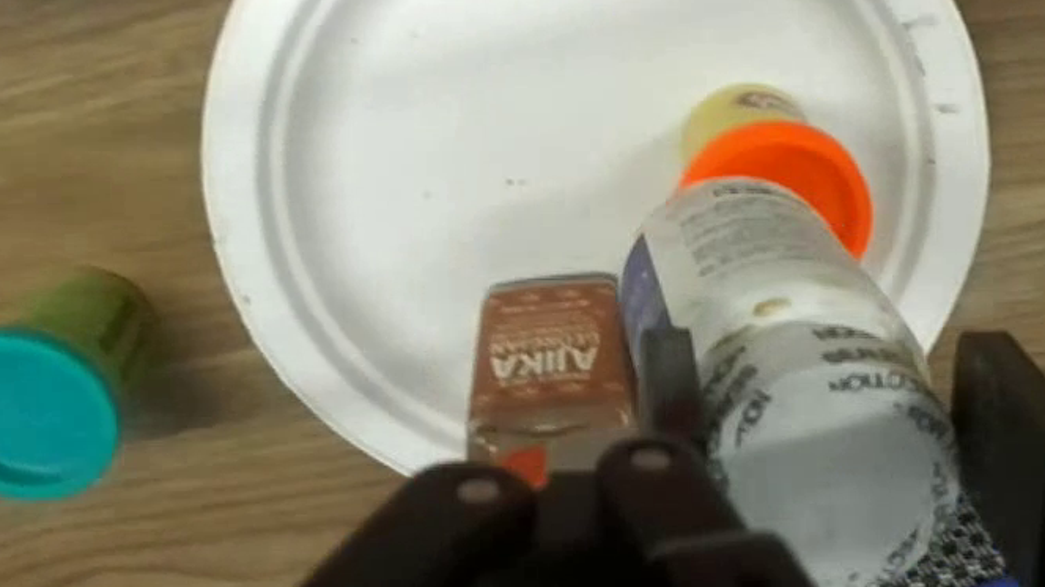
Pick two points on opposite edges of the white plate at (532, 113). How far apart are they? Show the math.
Real span ≈ 21.0 cm
Endpoints: (205, 194), (956, 10)
Apparent span = √((956 - 205)² + (194 - 10)²) = 773 px
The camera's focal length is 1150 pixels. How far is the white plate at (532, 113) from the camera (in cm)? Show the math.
Depth = focal length × real span / apparent span = 1150 × 21.0 / 773 = 31.2 cm
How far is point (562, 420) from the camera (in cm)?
28.2
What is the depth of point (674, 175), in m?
0.343
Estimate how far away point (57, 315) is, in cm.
32.0
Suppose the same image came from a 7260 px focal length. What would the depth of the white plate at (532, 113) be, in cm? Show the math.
Depth = focal length × real span / apparent span = 7260 × 21.0 / 773 = 197.2 cm
